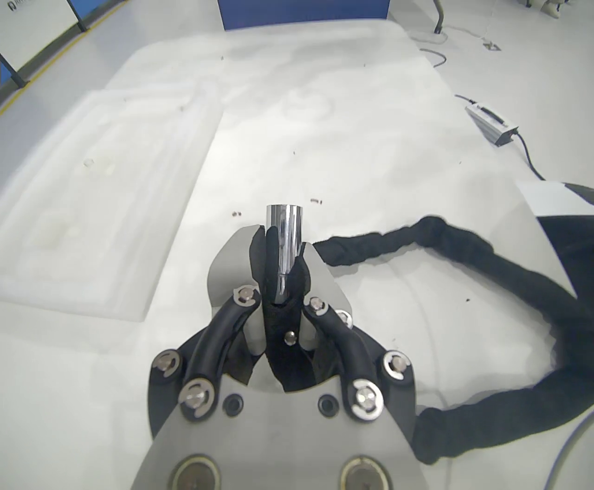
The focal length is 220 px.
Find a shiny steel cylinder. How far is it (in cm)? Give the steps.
Location: (283, 218)
Edge pixels: (281, 303), (284, 204)
Apparent size = √((284 - 281)² + (303 - 204)²) = 99 px
Actual size ≈ 5.0 cm
Depth = focal length · actual size / apparent size = 220 · 5.0 / 99 = 11.1 cm
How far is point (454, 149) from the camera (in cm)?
24.4
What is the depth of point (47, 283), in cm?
16.5
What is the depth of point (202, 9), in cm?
238.6
